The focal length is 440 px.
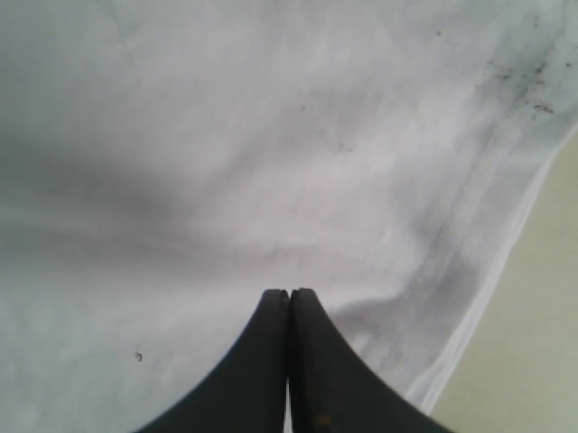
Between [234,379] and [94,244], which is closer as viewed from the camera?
[234,379]

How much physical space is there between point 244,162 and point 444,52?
8.2 cm

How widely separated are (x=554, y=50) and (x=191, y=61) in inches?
5.08

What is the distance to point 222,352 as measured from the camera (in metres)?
0.172

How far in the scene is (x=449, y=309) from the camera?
16.4 cm

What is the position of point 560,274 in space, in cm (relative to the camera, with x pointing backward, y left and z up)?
(-16.0, -9.7, -2.7)

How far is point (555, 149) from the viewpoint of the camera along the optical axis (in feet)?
0.517

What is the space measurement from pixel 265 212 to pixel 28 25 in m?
0.114

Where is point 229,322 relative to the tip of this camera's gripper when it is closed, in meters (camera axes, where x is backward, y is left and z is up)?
(-0.050, 0.022, -0.015)

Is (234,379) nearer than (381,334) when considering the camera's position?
Yes

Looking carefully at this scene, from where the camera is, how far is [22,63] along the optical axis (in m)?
0.171

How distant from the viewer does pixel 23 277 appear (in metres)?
0.176

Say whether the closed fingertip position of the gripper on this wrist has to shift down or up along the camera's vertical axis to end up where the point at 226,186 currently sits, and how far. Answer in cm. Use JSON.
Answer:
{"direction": "up", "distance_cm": 3.7}

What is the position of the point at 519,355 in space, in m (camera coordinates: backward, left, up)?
(-0.163, -0.084, -0.057)

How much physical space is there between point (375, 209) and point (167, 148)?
0.081 metres

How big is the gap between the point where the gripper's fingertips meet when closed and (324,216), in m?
0.054

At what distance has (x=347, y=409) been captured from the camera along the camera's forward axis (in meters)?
0.066

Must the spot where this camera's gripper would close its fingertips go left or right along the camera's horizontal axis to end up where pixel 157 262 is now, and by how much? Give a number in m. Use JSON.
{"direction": "left", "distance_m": 0.050}

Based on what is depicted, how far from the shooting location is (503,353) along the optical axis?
0.535ft

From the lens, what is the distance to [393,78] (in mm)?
161

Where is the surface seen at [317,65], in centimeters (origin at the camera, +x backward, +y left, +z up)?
(-16.2, -1.1, 4.9)

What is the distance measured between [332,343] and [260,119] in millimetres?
99

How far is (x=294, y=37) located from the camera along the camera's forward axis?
0.534 feet

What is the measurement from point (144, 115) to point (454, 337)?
142 mm
